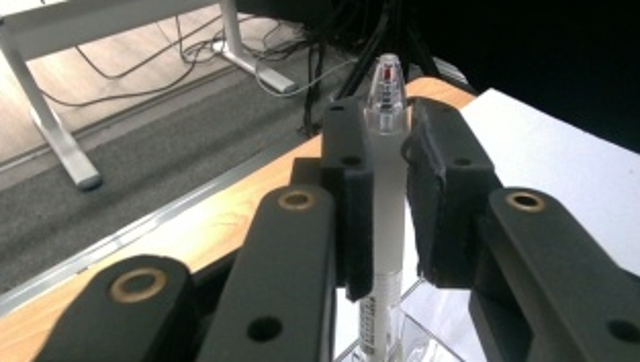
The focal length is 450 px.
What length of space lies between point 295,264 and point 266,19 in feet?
7.42

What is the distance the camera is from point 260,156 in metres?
1.46

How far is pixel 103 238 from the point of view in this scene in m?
1.22

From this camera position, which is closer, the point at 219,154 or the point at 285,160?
the point at 285,160

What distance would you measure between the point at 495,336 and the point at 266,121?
1545 millimetres

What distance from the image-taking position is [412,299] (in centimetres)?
33.4

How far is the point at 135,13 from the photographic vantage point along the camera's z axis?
152.5cm

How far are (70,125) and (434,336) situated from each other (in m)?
1.59

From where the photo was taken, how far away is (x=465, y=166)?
0.08 metres

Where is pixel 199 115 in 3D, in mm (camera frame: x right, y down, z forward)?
(-424, -233, 1616)

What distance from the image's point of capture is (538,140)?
0.47 meters

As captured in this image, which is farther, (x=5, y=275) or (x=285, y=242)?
(x=5, y=275)

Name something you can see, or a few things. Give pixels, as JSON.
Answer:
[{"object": "pen", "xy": [381, 238]}]

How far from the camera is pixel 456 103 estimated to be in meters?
0.56

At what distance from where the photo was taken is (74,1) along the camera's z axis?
1.38 m

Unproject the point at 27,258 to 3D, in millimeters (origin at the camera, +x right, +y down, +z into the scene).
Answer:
(-733, 196, 1175)

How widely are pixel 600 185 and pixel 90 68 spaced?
1.92 metres

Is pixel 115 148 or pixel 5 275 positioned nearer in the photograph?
pixel 5 275
